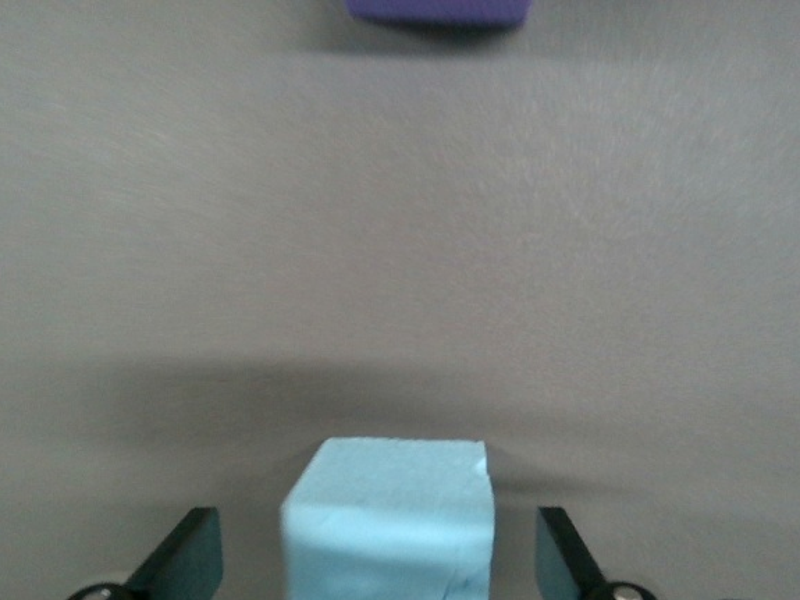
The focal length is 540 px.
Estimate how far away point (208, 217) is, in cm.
19.7
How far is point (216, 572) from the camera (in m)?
0.149
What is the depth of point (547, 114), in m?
0.185
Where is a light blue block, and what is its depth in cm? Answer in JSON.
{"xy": [388, 518], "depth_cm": 13.6}
